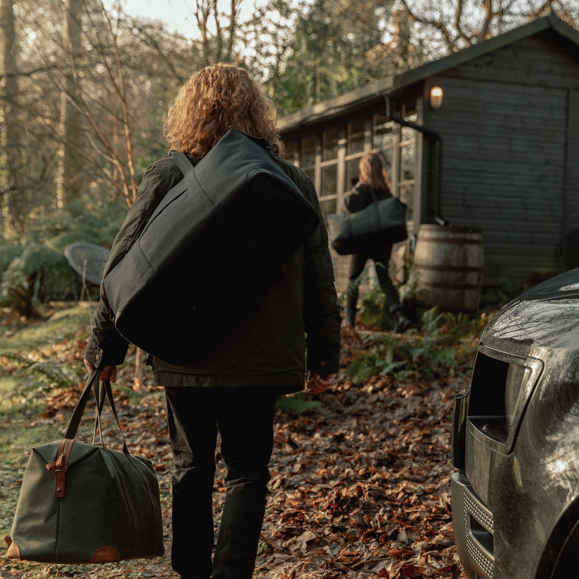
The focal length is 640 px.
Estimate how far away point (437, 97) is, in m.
10.461
